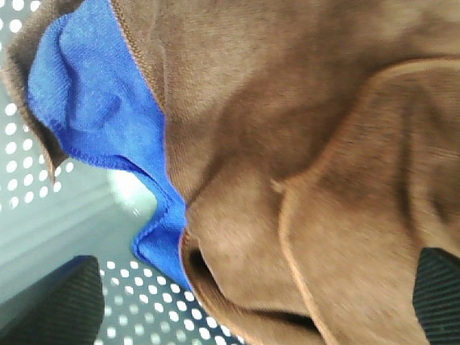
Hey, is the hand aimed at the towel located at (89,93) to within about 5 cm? no
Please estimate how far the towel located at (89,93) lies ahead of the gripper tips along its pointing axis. approximately 11.4 cm
